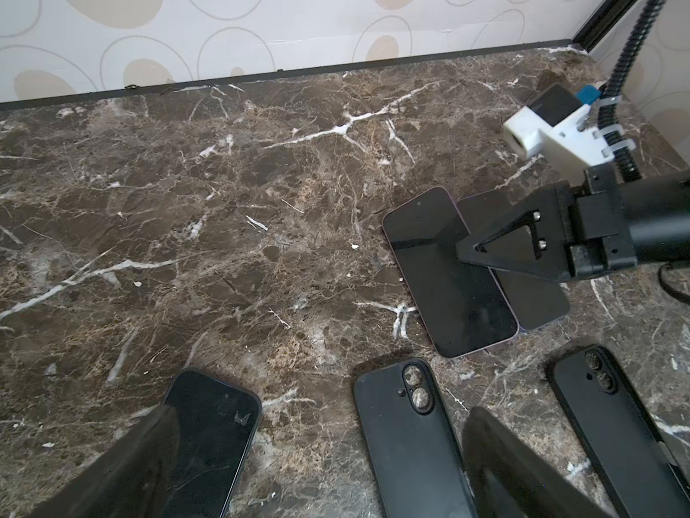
The range from the camera to pixel (158,120) is 31 centimetres.
The range from the camera to pixel (600,33) is 57 centimetres.
The range from the camera to pixel (116,356) is 22 centimetres.
The range from the camera to pixel (45,195) is 25 centimetres.
The range from the camera to pixel (642,164) is 45 centimetres.
The range from the camera to pixel (442,254) is 31 centimetres.
As far as I can tell, pixel (554,47) is 53 centimetres from the camera.
